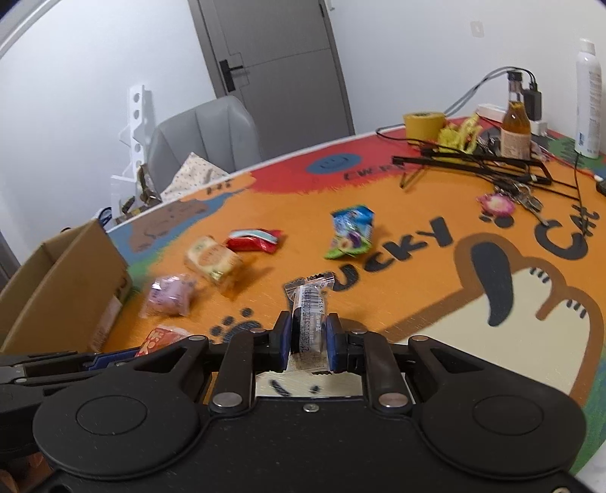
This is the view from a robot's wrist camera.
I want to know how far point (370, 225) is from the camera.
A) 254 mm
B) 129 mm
A

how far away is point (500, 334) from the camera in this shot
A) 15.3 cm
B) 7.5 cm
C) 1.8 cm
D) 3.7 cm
A

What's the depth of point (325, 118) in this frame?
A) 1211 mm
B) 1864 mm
B

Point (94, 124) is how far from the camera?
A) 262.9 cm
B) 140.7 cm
B

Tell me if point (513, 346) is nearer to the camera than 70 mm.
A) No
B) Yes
A

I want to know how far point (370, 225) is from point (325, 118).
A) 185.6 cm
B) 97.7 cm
A

